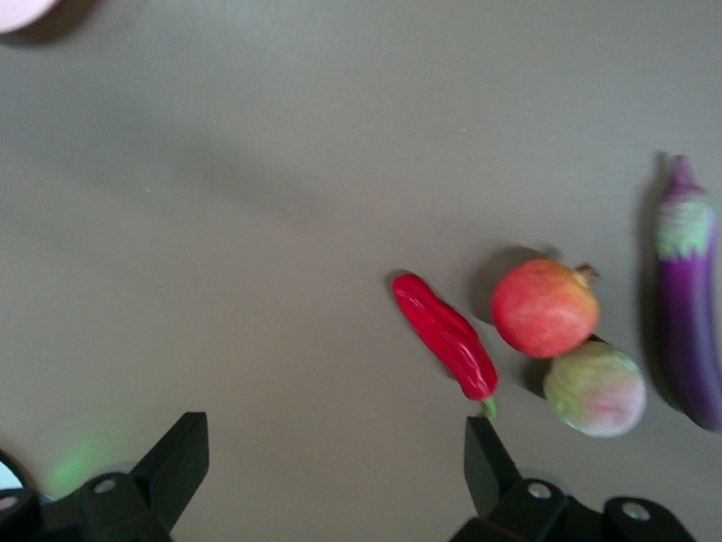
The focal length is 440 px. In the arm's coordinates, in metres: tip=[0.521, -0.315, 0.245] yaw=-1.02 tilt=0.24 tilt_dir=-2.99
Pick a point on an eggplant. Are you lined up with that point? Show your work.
Eggplant: pixel (685, 239)
Where the gripper would land: (378, 261)
Gap right in the image ≈ 0.233 m
Gap up in the image ≈ 0.030 m
Image right, in the arm's axes = (cos(yaw), sin(yaw)) = (cos(-1.02), sin(-1.02)) = (0.523, -0.852)
Image up, in the arm's axes = (-sin(yaw), cos(yaw)) = (0.852, 0.523)
Move = gap right × image right + gap up × image up = 0.233 × (0.523, -0.852) + 0.030 × (0.852, 0.523) = (0.147, -0.183) m
Goal = tip + move = (0.521, -0.315) + (0.147, -0.183) = (0.668, -0.498) m
Length of the move = √(0.147² + (-0.183)²) = 0.235 m
Lined up (within 0.02 m)? 0.235 ≥ 0.02, so no
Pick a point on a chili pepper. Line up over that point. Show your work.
Chili pepper: pixel (442, 328)
Where the gripper would land: (378, 261)
Gap right in the image ≈ 0.057 m
Gap up in the image ≈ -0.051 m
Image right, in the arm's axes = (cos(yaw), sin(yaw)) = (cos(-1.02), sin(-1.02)) = (0.523, -0.852)
Image up, in the arm's axes = (-sin(yaw), cos(yaw)) = (0.852, 0.523)
Move = gap right × image right + gap up × image up = 0.057 × (0.523, -0.852) + (-0.051) × (0.852, 0.523) = (-0.014, -0.075) m
Goal = tip + move = (0.521, -0.315) + (-0.014, -0.075) = (0.507, -0.390) m
Length of the move = √((-0.014)² + (-0.075)²) = 0.076 m
Already lined up (within 0.02 m)? 0.076 ≥ 0.02, so no
